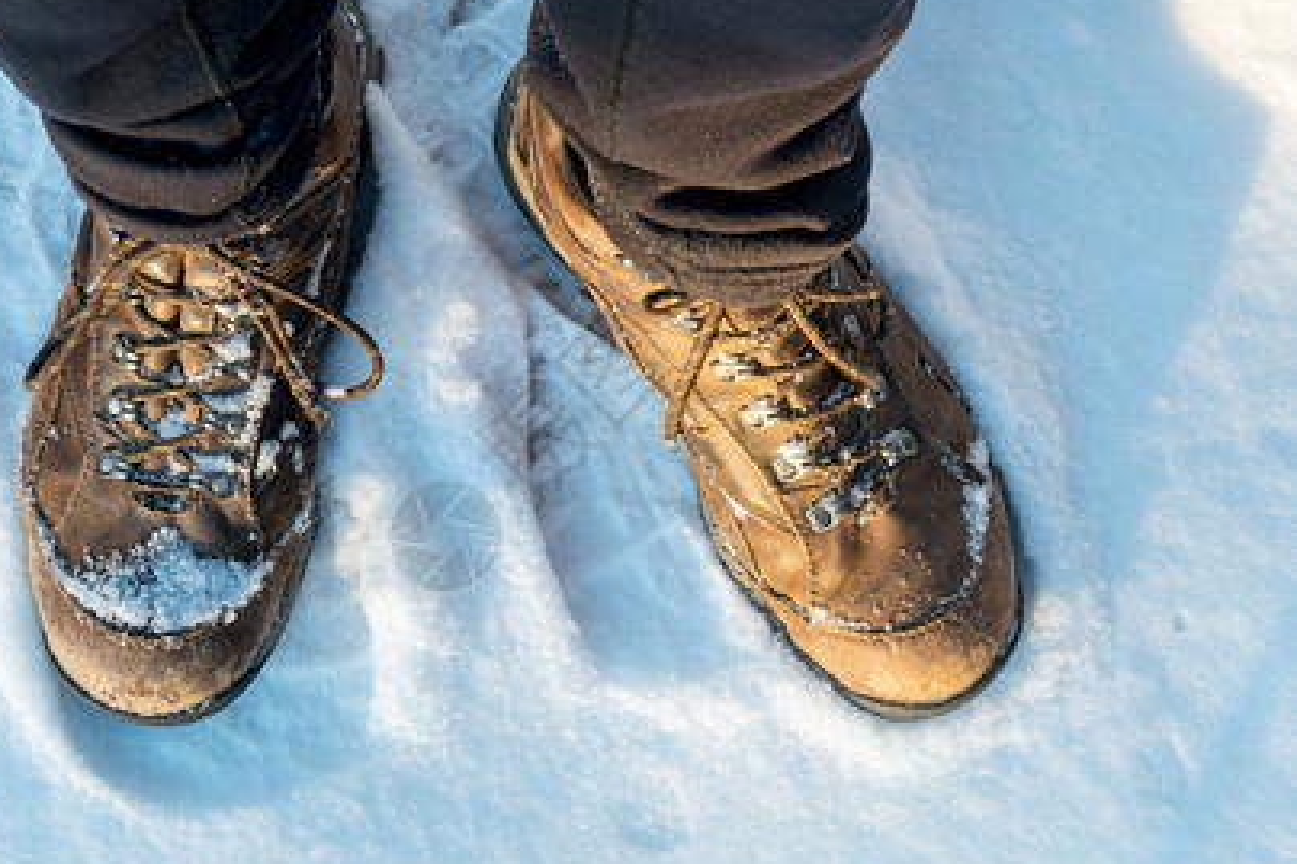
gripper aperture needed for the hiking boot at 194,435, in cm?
~10.6 centimeters

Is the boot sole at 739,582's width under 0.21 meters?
yes

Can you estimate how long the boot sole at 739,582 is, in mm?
~299 millimeters

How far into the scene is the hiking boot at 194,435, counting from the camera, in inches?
~25.8 inches

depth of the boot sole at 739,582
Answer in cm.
~71.7 centimeters

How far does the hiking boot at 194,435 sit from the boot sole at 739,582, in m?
~0.220 meters

